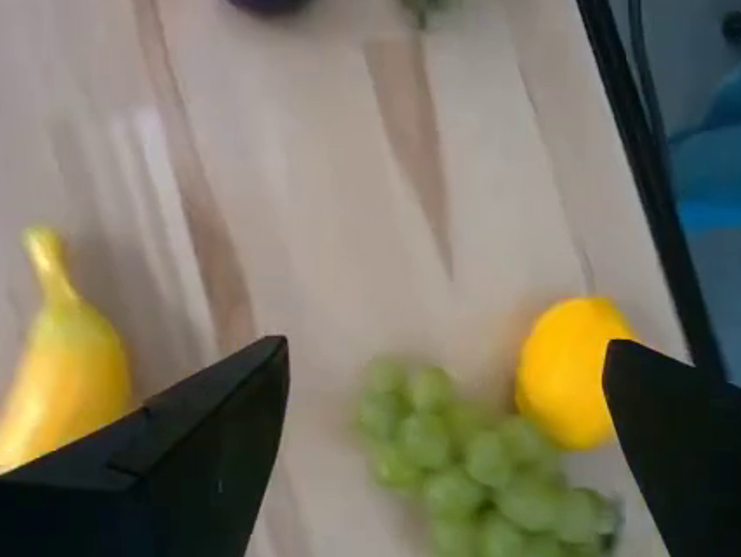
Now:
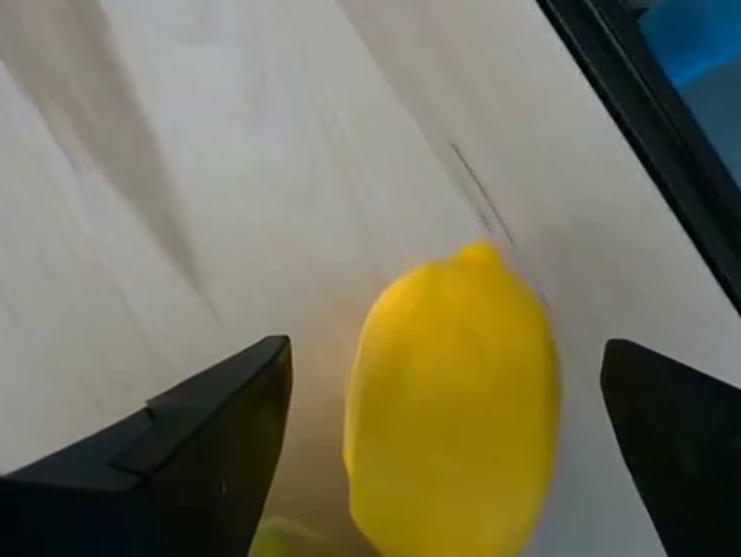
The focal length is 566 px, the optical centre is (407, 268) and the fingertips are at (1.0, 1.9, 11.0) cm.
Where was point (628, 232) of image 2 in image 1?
[655, 318]
